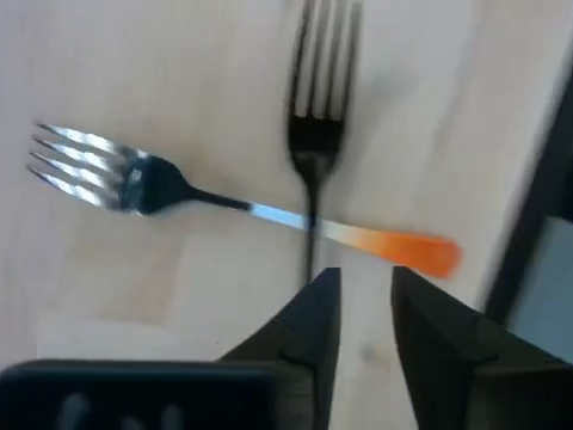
- Which lateral side of the black-handled fork seen at 312,133, as seen in the photo, are the fingertips on?
- right
- Given a maximum fingertip travel of 12 cm, is the orange-handled fork seen at 251,208 out of reach of the gripper?
- no
- quick one: in the image, would the orange-handled fork seen at 251,208 go down or up to get to the black-handled fork seen at 312,133?
- up
- Is 12 cm forward too short, in the sense that the gripper's fingertips would stop short of the black-handled fork seen at 312,133?
- no
